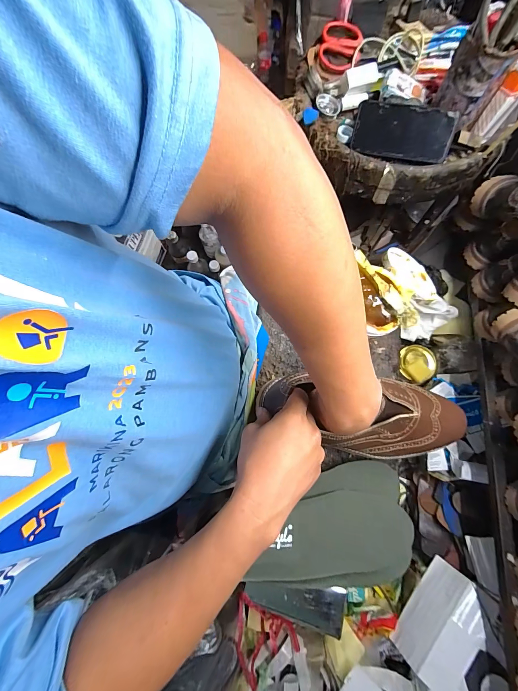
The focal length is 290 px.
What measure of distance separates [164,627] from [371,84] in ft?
2.63

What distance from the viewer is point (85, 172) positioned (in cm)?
12.3

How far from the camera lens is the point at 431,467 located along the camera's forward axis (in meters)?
0.75

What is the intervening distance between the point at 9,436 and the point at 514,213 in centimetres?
84.8

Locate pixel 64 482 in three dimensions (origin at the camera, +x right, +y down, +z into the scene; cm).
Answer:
(-12.8, 9.0, 19.0)

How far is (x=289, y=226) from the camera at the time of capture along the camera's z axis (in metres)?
0.17

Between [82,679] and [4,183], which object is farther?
[82,679]

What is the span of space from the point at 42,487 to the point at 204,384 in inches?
5.71

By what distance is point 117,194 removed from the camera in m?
0.14

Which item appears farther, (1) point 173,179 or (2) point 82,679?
(2) point 82,679

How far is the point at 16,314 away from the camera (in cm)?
13.0

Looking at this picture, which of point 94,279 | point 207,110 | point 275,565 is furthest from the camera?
point 275,565

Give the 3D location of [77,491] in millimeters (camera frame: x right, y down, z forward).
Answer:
(-127, 102, 202)

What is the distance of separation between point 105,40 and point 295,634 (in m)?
0.96

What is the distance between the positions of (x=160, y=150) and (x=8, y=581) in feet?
0.88

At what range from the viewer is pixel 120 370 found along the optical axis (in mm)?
185

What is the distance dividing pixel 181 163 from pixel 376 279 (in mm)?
338

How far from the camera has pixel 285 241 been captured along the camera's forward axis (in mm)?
172

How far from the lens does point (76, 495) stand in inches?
7.93

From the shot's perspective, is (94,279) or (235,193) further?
(94,279)

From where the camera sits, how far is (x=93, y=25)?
104mm

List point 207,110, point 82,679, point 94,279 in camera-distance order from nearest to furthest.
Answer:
1. point 207,110
2. point 94,279
3. point 82,679

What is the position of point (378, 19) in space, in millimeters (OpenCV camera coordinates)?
(236, -645, 568)
